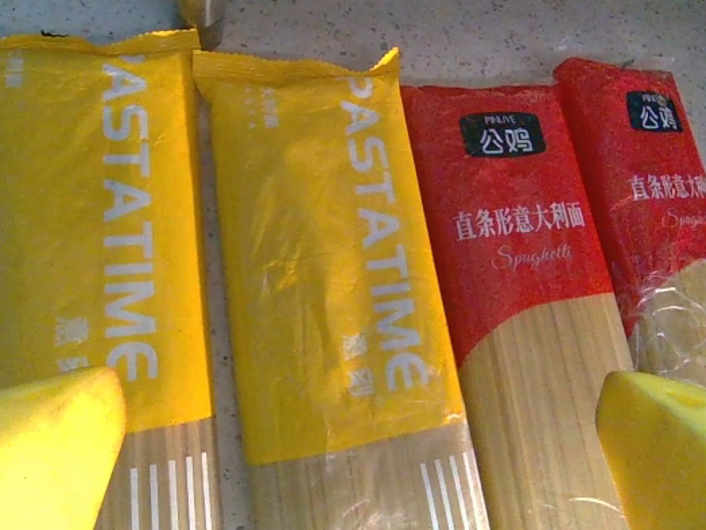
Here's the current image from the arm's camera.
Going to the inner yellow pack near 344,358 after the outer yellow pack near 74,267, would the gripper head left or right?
Right
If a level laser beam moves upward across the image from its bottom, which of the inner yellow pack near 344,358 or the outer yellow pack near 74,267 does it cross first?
The inner yellow pack
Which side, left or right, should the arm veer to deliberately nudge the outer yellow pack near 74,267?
Left
